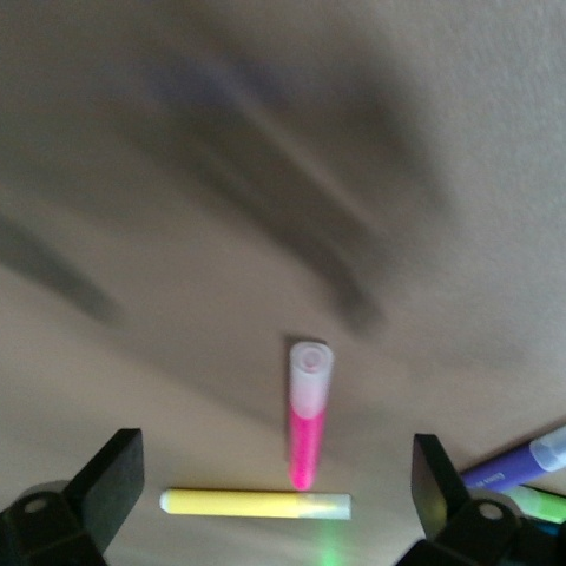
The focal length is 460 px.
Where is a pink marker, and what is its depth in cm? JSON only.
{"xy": [311, 360], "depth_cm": 16.8}
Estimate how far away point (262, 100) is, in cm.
10.0
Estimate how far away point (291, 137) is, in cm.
10.6
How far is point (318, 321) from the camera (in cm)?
15.8
